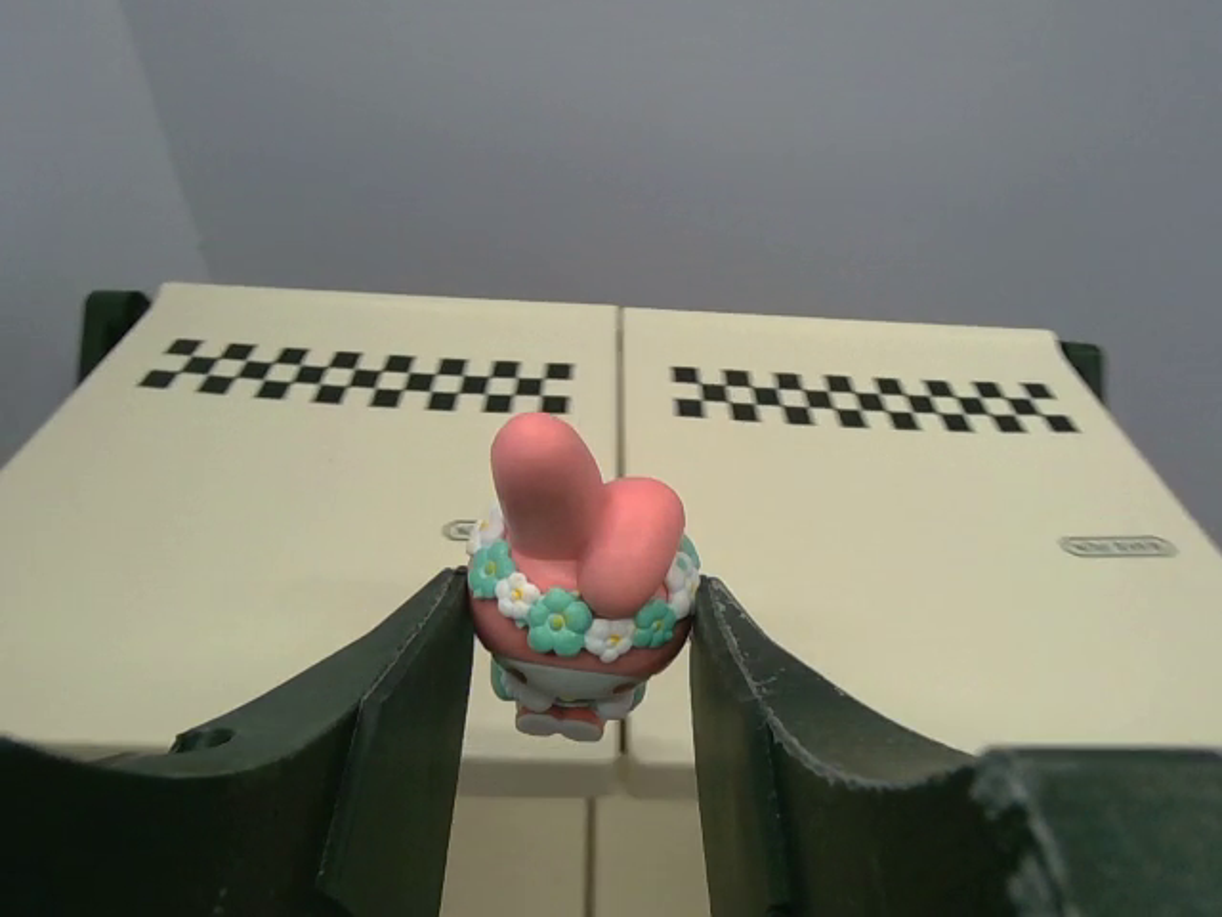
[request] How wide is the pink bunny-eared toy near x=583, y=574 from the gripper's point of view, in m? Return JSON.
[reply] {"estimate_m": 0.040}
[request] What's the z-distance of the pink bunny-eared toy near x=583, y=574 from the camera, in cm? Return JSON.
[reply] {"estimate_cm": 12.3}
